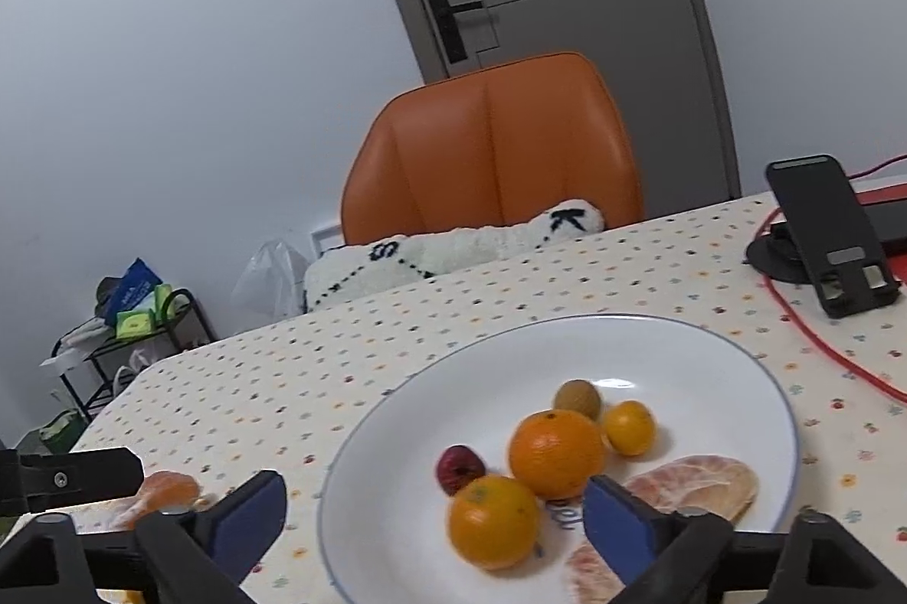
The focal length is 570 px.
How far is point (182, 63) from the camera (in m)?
1.551
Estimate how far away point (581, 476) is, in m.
0.233
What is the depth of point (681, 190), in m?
1.670
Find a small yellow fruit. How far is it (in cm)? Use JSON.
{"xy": [630, 427], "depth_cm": 24.4}
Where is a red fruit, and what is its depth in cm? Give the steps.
Location: (460, 465)
Endpoints: (437, 480), (476, 454)
Size in the image = sqrt((476 - 437)^2 + (480 - 454)^2) = 47 px
Real size ≈ 2.2 cm
Depth = focal length * real size / size in the image = 570 * 2.2 / 47 = 26.7 cm
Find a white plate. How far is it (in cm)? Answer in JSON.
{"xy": [387, 552], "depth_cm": 24.2}
